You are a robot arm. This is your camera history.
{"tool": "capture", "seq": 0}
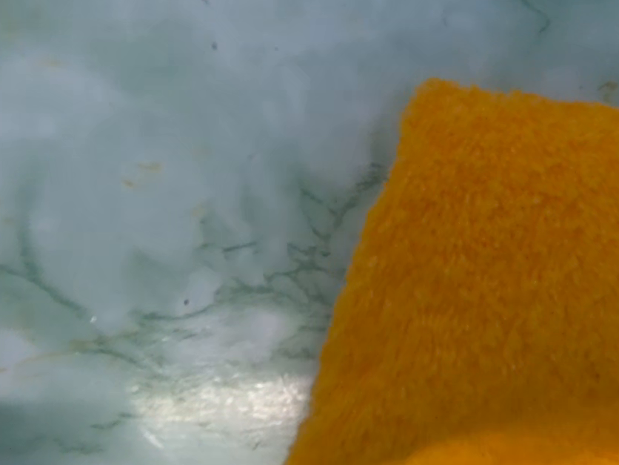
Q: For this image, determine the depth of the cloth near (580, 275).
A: 8.8 centimeters
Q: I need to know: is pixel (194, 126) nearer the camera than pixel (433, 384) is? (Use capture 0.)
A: no
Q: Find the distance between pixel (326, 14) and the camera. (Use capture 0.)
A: 10.8 centimeters
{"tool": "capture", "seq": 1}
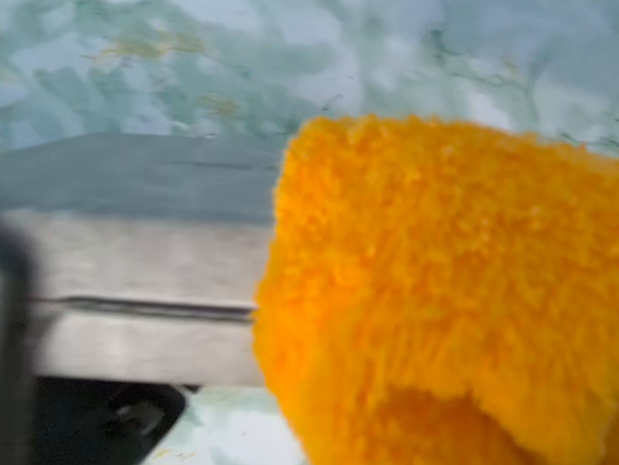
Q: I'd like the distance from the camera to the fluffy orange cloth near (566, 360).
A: 5.0 centimeters
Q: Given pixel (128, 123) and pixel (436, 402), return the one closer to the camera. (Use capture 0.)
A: pixel (436, 402)
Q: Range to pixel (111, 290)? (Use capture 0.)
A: 13.0 centimeters
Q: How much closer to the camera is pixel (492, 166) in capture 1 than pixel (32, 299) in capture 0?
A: 7.4 centimeters
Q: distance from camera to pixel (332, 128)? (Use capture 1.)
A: 7.0 centimeters
